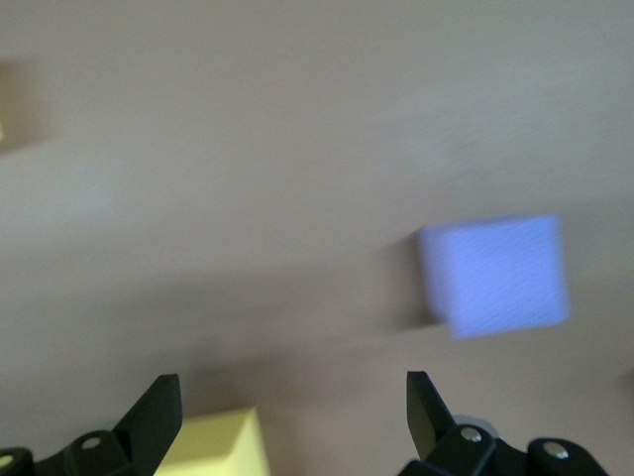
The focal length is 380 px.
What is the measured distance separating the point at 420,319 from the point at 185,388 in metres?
0.180

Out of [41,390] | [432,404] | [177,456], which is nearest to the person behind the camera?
[432,404]

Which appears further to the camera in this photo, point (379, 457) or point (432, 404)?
point (379, 457)

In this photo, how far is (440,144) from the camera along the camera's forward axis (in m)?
0.264

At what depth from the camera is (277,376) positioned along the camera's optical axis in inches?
11.05

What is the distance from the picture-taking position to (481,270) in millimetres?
206

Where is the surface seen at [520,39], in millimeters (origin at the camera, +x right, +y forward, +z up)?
(136, 257, 135)

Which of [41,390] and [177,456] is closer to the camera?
[177,456]

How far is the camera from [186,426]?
10.89 inches

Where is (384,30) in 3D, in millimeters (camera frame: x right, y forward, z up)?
(45, 261, 143)

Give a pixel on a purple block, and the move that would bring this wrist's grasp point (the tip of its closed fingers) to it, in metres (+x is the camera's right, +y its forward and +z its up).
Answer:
(495, 276), offset (0.106, 0.041, 0.040)

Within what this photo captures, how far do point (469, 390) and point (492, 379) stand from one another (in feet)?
0.061

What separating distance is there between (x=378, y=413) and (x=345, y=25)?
10.86 inches

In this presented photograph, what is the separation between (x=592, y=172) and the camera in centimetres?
26.0

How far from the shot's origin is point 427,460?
89mm

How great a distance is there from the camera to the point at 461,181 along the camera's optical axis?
26.5 cm

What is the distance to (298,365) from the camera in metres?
0.279

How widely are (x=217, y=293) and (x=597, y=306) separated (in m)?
0.270
